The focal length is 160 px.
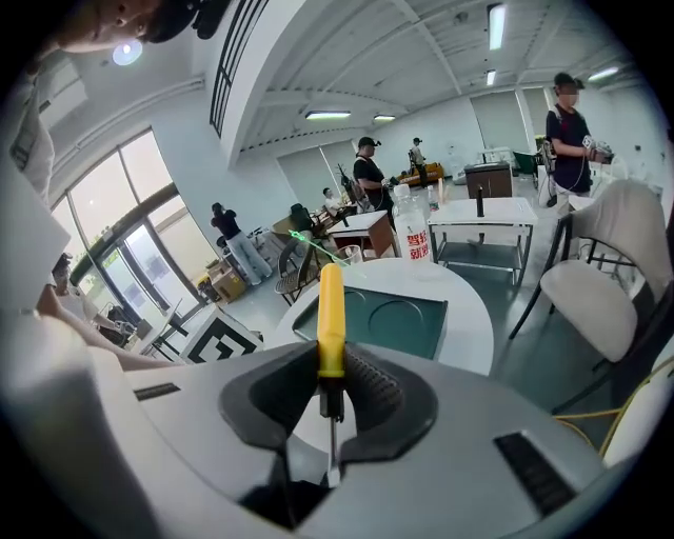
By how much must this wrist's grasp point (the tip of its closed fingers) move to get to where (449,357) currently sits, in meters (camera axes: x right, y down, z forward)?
(0.188, 0.093, 0.092)

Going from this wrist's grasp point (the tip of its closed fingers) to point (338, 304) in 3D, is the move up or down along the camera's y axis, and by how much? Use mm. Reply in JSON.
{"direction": "up", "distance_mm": 25}

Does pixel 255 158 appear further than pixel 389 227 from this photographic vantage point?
Yes

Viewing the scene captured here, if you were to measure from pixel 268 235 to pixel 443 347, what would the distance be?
171.4 cm

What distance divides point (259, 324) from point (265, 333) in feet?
0.73

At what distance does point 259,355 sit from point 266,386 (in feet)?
0.08

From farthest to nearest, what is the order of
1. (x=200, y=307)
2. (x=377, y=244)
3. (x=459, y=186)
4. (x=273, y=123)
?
(x=459, y=186) → (x=200, y=307) → (x=273, y=123) → (x=377, y=244)

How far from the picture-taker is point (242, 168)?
3.06 metres

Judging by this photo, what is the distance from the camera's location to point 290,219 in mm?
3890

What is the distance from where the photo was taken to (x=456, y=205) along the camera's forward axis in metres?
1.00

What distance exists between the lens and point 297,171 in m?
3.95

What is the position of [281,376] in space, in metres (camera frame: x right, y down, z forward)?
(-0.027, 0.056, 0.068)

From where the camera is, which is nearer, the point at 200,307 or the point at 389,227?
the point at 389,227

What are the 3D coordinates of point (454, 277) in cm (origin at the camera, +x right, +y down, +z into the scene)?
(28.0, 2.9, 32.0)

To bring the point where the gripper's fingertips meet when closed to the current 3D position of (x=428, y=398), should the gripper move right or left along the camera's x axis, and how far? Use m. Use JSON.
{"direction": "right", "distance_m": 0.042}

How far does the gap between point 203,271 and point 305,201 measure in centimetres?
314.4

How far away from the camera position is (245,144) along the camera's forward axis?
2774 mm

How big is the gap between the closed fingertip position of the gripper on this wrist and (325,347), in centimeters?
0.7

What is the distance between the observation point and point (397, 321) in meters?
0.22

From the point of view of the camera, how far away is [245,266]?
270.5 cm

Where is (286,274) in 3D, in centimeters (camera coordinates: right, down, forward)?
(-45.6, 8.8, 147.7)

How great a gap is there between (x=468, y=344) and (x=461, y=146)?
626.0 cm

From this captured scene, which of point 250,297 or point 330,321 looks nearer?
point 330,321

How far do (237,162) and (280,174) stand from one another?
43.39 inches

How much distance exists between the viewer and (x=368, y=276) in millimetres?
465

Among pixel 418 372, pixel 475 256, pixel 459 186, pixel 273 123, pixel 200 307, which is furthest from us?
pixel 459 186

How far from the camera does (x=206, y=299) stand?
3.04m
